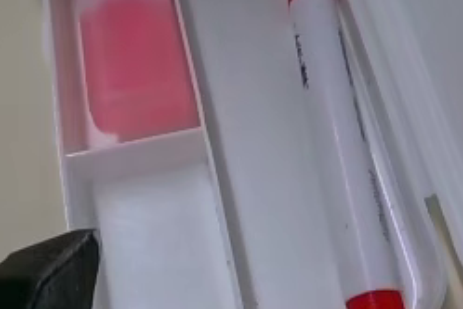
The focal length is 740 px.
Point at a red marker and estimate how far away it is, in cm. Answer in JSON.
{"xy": [369, 278], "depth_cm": 17.9}
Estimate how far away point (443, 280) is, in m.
0.18
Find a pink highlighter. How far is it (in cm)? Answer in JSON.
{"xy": [129, 30], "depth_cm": 21.9}
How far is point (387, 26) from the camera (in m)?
0.21
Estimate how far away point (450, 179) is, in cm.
18.4
